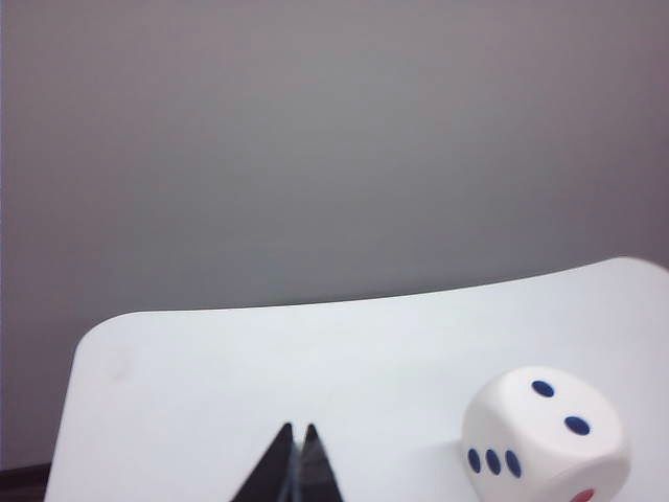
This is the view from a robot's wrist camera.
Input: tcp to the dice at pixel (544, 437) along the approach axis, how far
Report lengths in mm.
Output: 133 mm
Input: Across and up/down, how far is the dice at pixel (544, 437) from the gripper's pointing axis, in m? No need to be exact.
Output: right 0.13 m, then down 0.16 m
